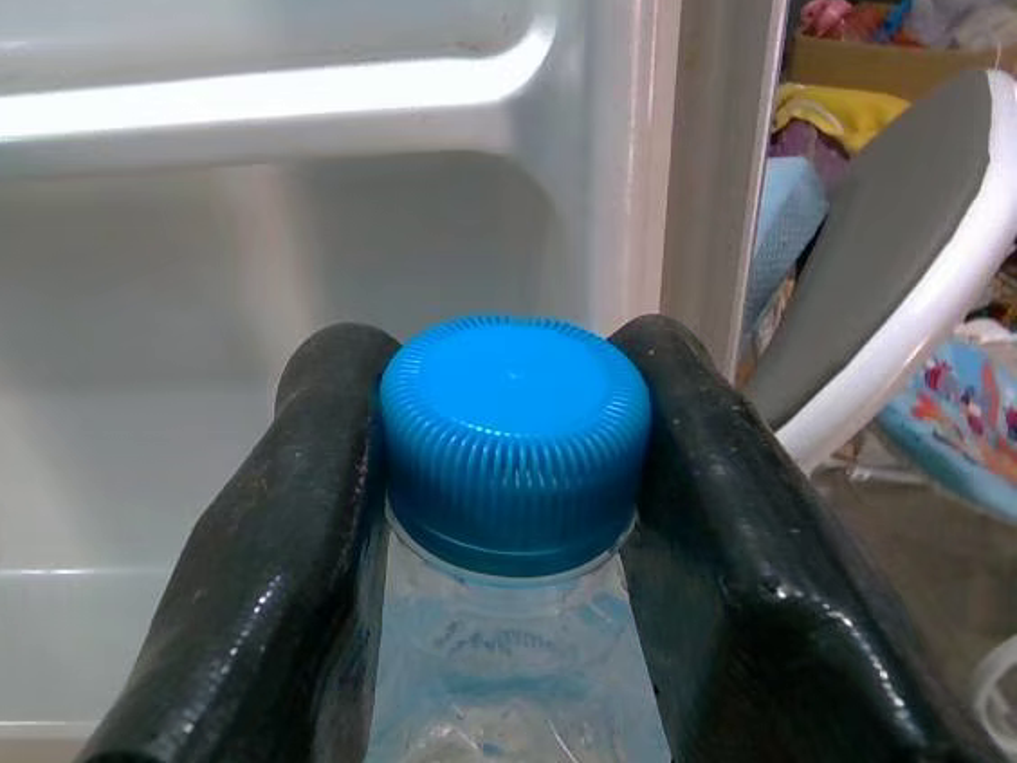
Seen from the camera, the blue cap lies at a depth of 74 mm.
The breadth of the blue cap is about 26 mm.
